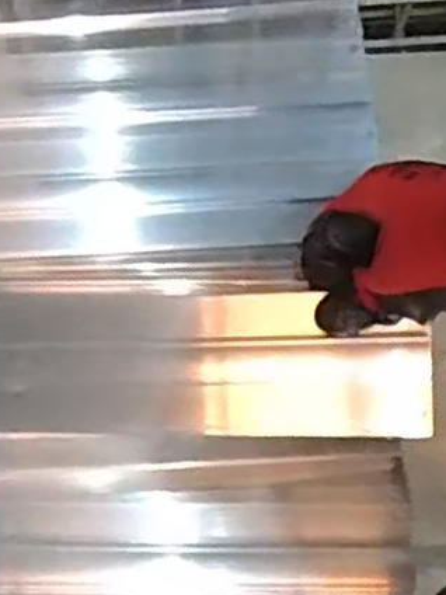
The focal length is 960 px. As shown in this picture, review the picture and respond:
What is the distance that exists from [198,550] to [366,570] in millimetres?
78

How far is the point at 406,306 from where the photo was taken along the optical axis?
388 millimetres

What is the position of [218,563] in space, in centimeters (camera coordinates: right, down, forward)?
(-0.2, 12.3, 44.6)

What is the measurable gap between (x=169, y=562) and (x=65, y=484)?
0.062m

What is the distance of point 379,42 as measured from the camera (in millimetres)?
643

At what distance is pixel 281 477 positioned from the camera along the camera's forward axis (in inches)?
18.33

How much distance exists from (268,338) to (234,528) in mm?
92

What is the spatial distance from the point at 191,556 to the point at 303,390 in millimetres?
94

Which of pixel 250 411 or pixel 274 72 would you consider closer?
pixel 250 411

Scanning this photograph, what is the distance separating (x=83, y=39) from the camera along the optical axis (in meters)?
0.517

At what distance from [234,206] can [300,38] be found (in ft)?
0.347

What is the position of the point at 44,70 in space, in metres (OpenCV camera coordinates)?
(-0.097, -0.122, 0.512)

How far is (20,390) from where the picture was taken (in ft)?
1.454

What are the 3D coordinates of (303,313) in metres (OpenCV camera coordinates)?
(0.036, 0.007, 0.435)

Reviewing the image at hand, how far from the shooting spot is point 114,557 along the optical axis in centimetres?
44.7

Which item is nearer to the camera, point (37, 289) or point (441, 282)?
point (441, 282)

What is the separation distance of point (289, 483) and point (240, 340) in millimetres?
78

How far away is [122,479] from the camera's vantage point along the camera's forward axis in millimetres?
462

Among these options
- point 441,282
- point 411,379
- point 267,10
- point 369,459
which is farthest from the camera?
point 267,10

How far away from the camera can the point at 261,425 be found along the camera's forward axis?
437mm

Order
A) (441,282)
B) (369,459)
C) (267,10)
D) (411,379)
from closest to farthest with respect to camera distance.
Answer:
1. (441,282)
2. (411,379)
3. (369,459)
4. (267,10)

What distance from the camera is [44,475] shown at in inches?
18.19
